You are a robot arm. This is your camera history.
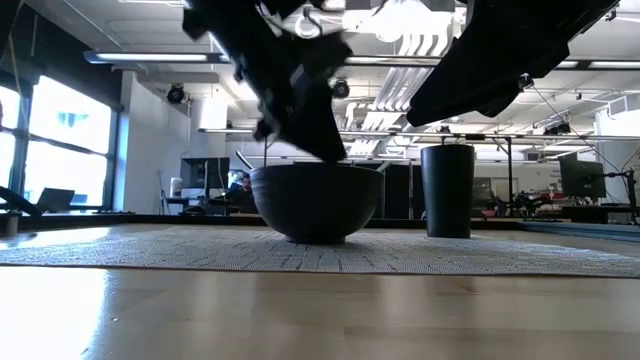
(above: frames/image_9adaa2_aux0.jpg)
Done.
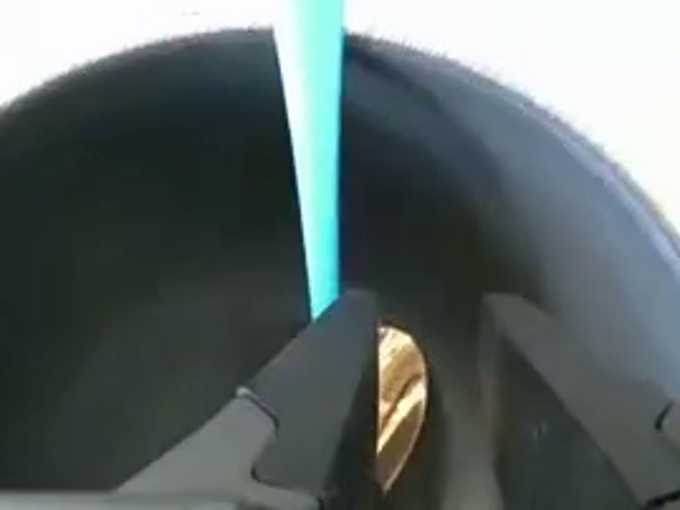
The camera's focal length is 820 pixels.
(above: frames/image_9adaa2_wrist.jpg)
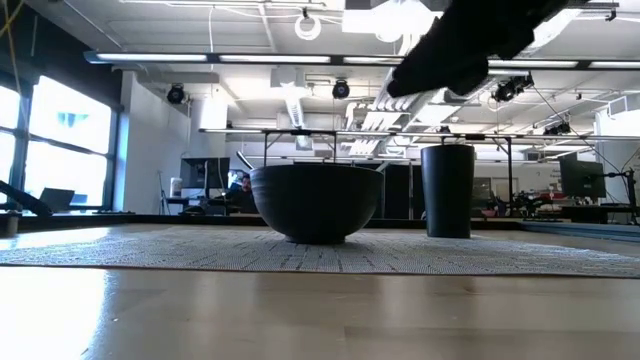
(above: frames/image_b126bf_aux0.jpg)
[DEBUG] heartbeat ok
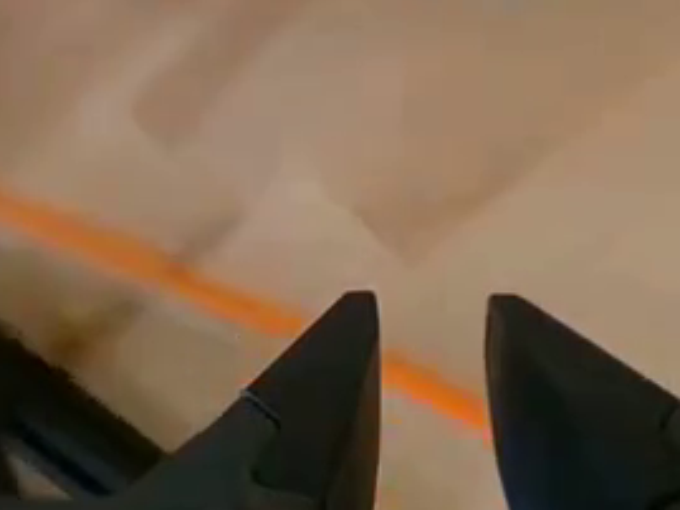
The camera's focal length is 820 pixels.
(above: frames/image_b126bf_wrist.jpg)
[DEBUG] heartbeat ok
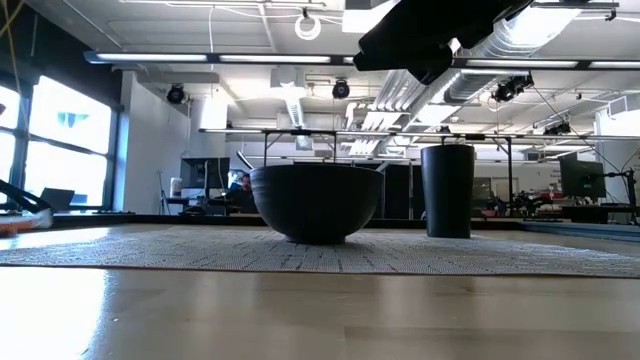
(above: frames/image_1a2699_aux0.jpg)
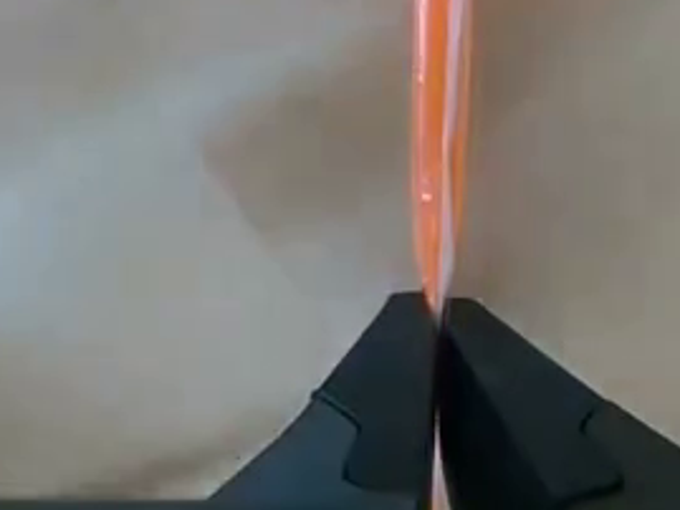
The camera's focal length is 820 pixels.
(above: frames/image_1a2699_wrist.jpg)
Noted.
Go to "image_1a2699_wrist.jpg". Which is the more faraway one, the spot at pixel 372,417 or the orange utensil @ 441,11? the orange utensil @ 441,11
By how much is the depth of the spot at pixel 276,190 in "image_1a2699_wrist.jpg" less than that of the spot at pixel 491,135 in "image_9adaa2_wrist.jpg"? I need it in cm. 2.6 centimeters
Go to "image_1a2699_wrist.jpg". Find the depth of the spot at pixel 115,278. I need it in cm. roughly 12.0 centimeters
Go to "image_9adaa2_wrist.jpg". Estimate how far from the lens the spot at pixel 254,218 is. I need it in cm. roughly 16.4 centimeters
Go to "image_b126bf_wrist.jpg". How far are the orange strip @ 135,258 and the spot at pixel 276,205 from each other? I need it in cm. roughly 4.7 centimeters
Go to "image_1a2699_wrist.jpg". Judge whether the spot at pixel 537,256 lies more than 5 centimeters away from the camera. yes
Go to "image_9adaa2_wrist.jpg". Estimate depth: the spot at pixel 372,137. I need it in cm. roughly 15.0 centimeters
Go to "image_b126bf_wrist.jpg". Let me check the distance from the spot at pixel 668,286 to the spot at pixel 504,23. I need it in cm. roughly 9.0 centimeters
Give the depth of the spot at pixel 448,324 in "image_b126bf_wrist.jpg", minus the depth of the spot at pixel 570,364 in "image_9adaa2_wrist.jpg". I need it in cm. 16.1 centimeters
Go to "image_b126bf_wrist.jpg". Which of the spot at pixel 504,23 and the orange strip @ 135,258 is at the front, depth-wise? the spot at pixel 504,23
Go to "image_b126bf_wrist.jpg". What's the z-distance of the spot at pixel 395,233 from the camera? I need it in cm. roughly 23.2 centimeters
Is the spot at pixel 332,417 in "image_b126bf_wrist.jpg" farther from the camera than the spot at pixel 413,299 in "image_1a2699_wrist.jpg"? no
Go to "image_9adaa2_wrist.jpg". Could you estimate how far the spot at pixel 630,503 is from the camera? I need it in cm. roughly 6.1 centimeters
